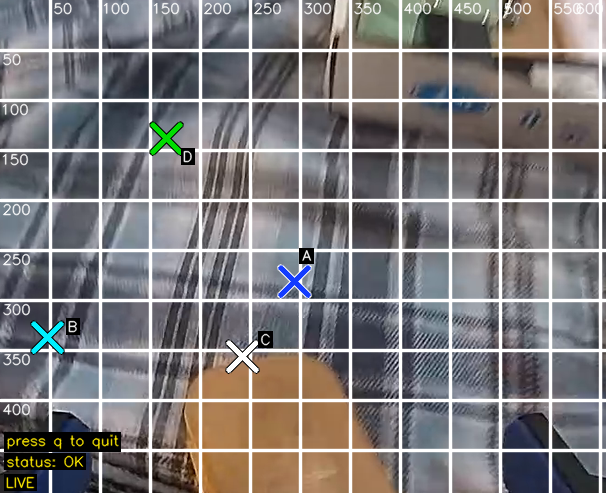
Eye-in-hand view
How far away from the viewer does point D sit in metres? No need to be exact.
approximately 0.21 metres
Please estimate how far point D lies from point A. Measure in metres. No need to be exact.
approximately 0.08 metres
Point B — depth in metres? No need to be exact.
approximately 0.16 metres
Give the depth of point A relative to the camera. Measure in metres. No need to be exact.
approximately 0.18 metres
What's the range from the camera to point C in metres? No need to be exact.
approximately 0.17 metres
